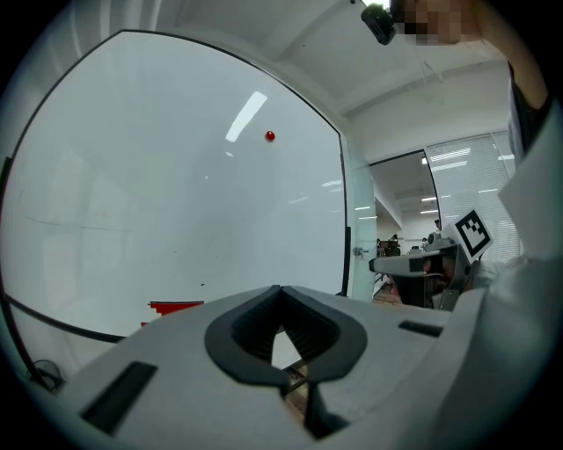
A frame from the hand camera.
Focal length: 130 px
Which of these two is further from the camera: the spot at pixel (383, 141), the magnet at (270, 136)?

spot at pixel (383, 141)

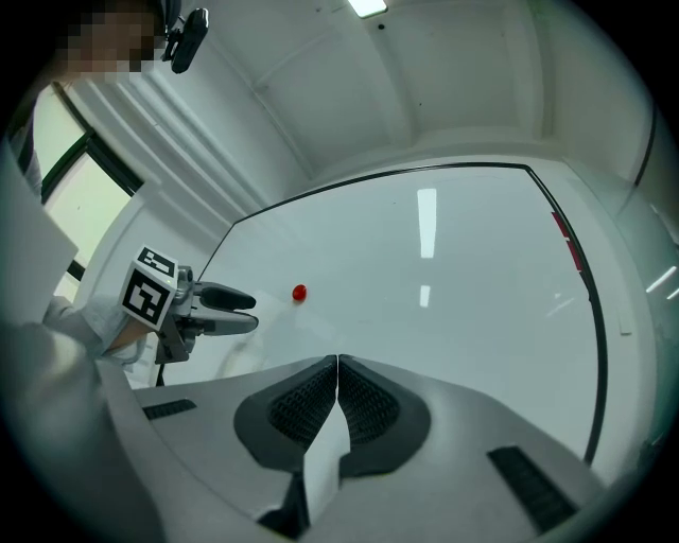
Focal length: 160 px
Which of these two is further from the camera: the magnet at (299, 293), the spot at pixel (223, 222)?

spot at pixel (223, 222)

